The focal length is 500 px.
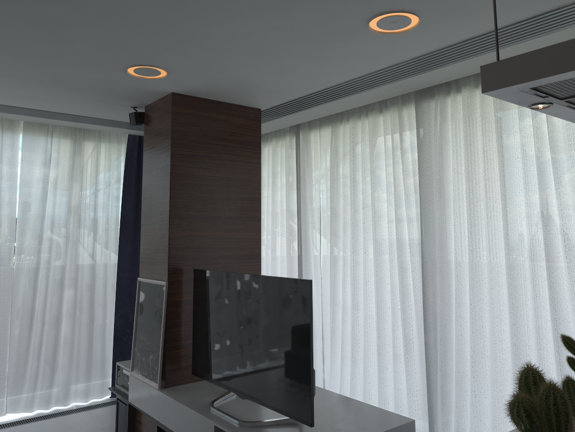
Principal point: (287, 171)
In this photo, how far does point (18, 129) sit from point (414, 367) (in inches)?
154

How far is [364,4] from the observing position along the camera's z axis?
2.27 metres

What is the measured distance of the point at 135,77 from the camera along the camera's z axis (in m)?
3.28

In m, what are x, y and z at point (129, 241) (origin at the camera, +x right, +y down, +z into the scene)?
(-1.59, 0.70, 4.98)

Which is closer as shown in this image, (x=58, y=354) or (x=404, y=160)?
(x=404, y=160)

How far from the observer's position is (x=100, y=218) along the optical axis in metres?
4.88

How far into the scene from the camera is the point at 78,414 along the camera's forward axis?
4.29 m

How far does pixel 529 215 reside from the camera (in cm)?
297

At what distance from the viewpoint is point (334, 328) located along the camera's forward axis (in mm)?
4204

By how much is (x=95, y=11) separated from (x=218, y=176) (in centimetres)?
169

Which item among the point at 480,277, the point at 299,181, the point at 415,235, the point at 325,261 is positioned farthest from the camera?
the point at 299,181

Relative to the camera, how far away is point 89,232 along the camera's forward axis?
476cm

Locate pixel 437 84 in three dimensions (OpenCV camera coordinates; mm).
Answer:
(1042, -609, 3455)

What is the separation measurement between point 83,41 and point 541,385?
2.56 meters

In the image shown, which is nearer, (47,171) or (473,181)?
(473,181)

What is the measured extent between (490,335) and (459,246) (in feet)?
1.92

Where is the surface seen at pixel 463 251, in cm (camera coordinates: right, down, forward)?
(119, 54, 334)

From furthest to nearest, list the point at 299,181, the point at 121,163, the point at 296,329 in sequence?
the point at 121,163 > the point at 299,181 > the point at 296,329

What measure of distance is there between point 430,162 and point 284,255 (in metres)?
1.89

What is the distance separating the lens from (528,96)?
1067 mm

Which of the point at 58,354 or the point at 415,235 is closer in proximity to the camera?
the point at 415,235

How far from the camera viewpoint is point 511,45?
108 inches

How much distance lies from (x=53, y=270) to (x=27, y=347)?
67 centimetres
